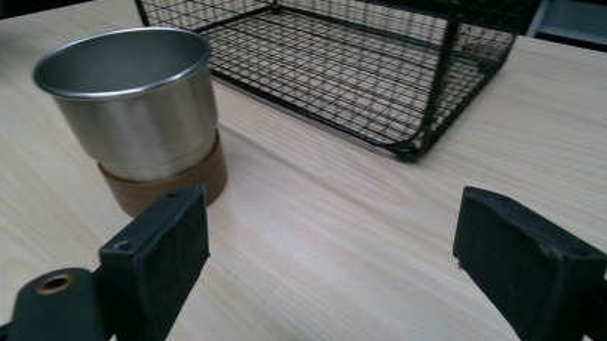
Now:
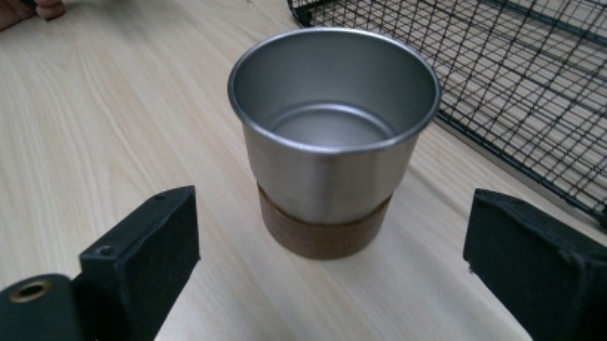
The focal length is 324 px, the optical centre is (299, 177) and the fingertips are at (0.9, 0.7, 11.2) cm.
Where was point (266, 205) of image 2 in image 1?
[110, 180]
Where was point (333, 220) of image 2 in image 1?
[167, 171]
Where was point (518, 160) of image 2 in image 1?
[339, 123]
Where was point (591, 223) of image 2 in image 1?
[390, 156]
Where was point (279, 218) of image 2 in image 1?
[124, 188]
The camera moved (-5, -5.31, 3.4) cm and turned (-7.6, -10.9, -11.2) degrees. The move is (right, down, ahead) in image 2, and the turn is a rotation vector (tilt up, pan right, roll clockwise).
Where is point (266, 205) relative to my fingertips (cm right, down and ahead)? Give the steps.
In image 1: (110, 180)
Lens distortion: small
Without the rotation = (110, 180) rotated by (7.6, 10.9, 11.2) degrees = (190, 110)
Parallax in y = 110 - 205 = -95 px
Pixels from centre = 110 - 177 = -67 px
Depth = (focal length * move down - pixels from centre * move ahead) / parallax = (324 * (-5.31) - (-67) * 3.4) / (-95) = (-1720.44 - (-227.8)) / (-95) = -1492.64 / (-95) = 15.7 cm
Right of the camera = (x - centre x) * depth / focal length = (266 - 299) * 15.7 / 324 = -1.6 cm
Down from the camera = (y - centre y) * depth / focal length = (205 - 177) * 15.7 / 324 = 1.4 cm
From the fingertips = (right, down, depth) - fingertips = (-1.6, 1.4, 15.7) - (0.9, 0.7, 11.2) = (-2.5, 0.7, 4.5) cm
Would the fingertips close on that exact spot? no
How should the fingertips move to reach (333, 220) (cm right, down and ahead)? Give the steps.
In image 1: (167, 171)
Lens distortion: small
Without the rotation = (167, 171) rotated by (7.6, 10.9, 11.2) degrees = (240, 111)
Parallax in y = 111 - 220 = -109 px
Pixels from centre = 111 - 177 = -66 px
Depth = (focal length * move down - pixels from centre * move ahead) / parallax = (324 * (-5.31) - (-66) * 3.4) / (-109) = (-1720.44 - (-224.4)) / (-109) = -1496.04 / (-109) = 13.7 cm
Right of the camera = (x - centre x) * depth / focal length = (333 - 299) * 13.7 / 324 = 1.4 cm
Down from the camera = (y - centre y) * depth / focal length = (220 - 177) * 13.7 / 324 = 1.8 cm
From the fingertips = (right, down, depth) - fingertips = (1.4, 1.8, 13.7) - (0.9, 0.7, 11.2) = (0.5, 1.1, 2.5) cm
Would the fingertips close on that exact spot? no
